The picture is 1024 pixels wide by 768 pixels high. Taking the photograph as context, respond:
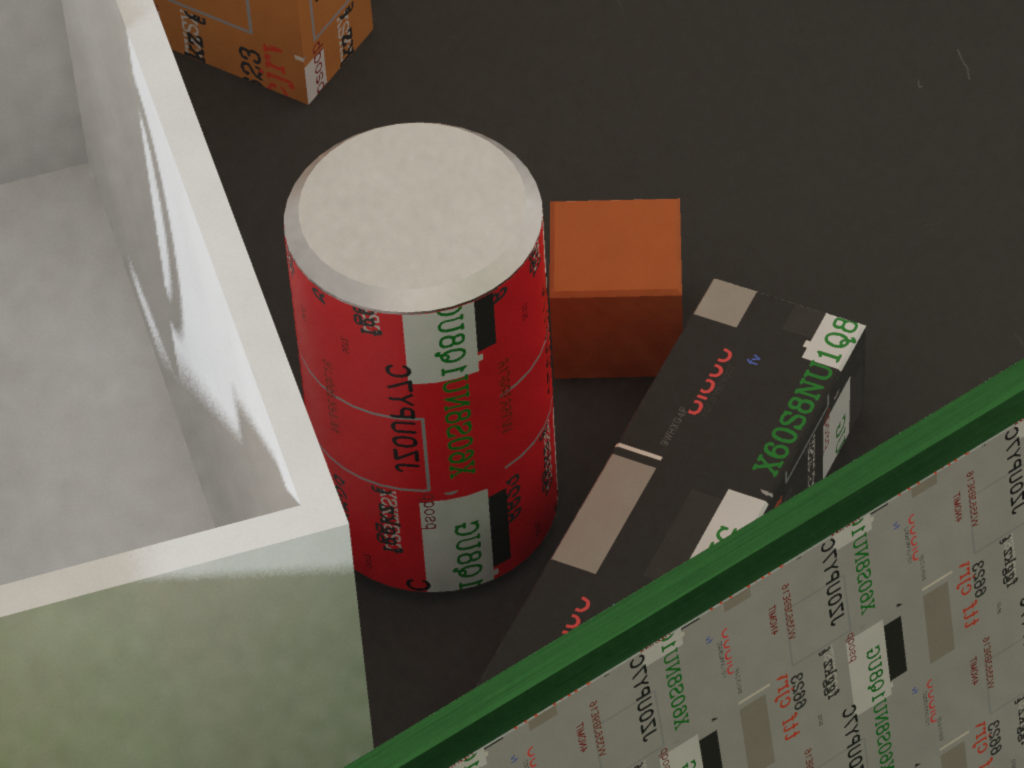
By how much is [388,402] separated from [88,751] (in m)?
0.150

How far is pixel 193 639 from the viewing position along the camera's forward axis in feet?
3.319

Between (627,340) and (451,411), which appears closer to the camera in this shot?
(451,411)

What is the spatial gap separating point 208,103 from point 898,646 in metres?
0.405

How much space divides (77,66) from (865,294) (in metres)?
0.233

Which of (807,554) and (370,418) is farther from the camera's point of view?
(370,418)

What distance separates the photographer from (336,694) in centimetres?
104.3

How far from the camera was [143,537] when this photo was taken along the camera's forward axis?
1214 millimetres

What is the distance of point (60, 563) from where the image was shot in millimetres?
1209

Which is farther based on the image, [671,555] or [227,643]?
[671,555]

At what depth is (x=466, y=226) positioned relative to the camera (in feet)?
3.684

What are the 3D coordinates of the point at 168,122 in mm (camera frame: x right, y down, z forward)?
(-84, -64, 1083)

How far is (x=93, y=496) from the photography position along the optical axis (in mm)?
1224

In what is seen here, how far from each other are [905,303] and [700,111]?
0.096 m

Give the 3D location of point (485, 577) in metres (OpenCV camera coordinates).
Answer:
(-0.007, 0.052, 1.195)

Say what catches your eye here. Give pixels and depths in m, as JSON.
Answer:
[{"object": "cube", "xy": [614, 286], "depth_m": 1.223}]

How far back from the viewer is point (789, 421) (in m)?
1.190

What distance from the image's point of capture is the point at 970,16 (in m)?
1.337
